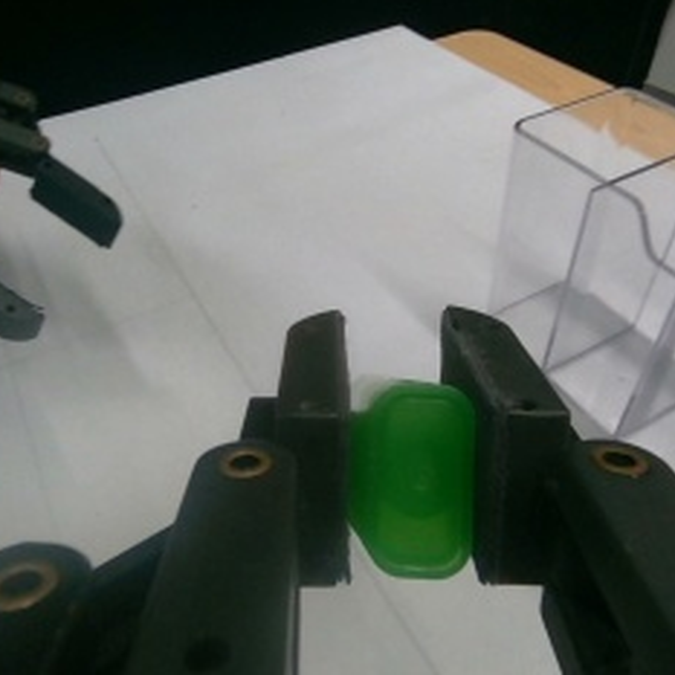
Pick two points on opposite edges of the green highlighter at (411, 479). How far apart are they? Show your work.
Physical size ≈ 2.5 cm
Endpoints: (408, 574), (415, 383)
Size in pixels = sqrt((415 - 408)^2 + (574 - 383)^2) = 191 px
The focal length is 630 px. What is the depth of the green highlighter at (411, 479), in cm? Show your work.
Distance from the camera = focal length * physical size / size in pixels = 630 * 2.5 / 191 = 8.2 cm
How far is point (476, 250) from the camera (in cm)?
34.1
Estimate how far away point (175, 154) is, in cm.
42.4
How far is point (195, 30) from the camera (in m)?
0.82
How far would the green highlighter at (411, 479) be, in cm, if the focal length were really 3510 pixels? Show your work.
Distance from the camera = focal length * physical size / size in pixels = 3510 * 2.5 / 191 = 45.9 cm
